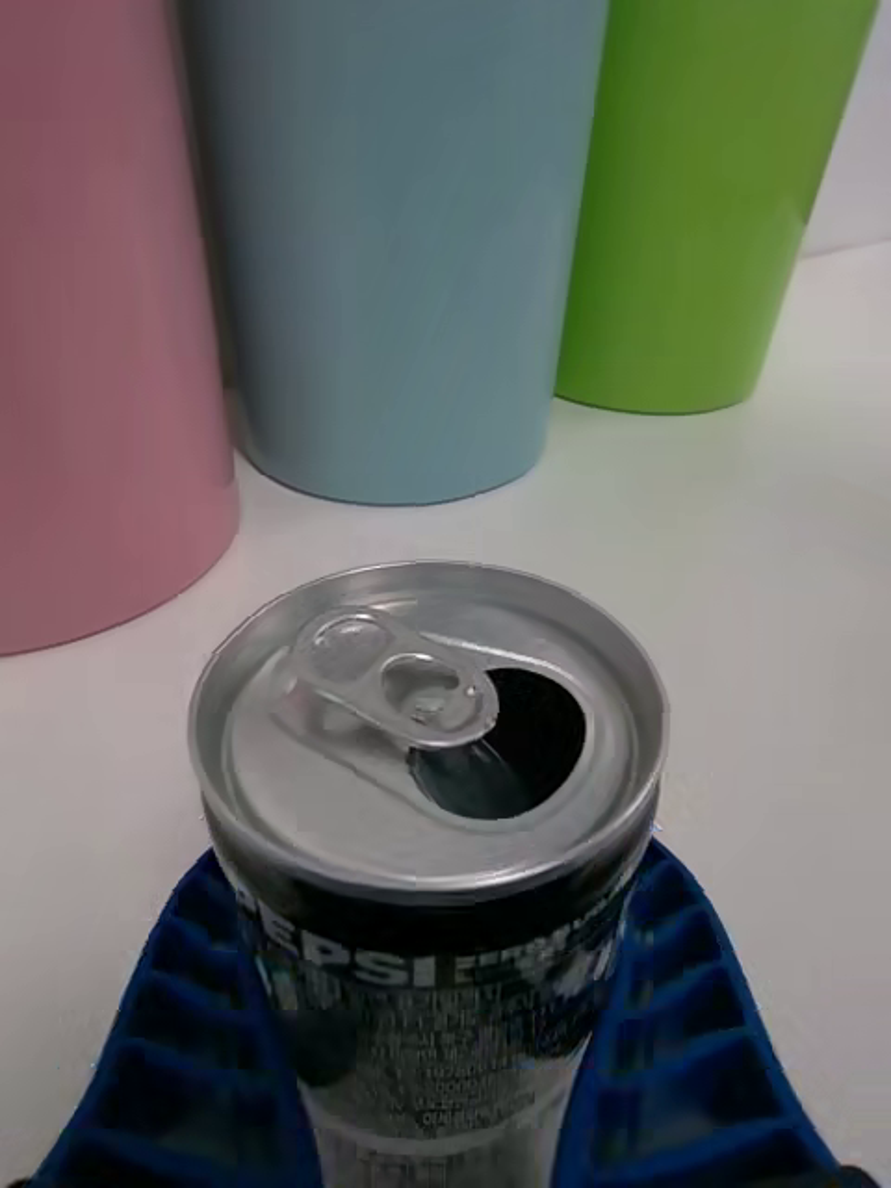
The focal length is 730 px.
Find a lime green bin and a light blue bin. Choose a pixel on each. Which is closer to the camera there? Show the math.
Lime green bin: pixel (706, 162), depth ~ 31.1 cm
Light blue bin: pixel (398, 236), depth ~ 24.2 cm
Depths: 24.2 < 31.1
Closer: light blue bin
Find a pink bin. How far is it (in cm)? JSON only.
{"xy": [116, 459], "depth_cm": 21.8}
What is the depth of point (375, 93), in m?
0.216
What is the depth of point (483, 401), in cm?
29.1
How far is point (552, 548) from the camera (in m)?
0.288
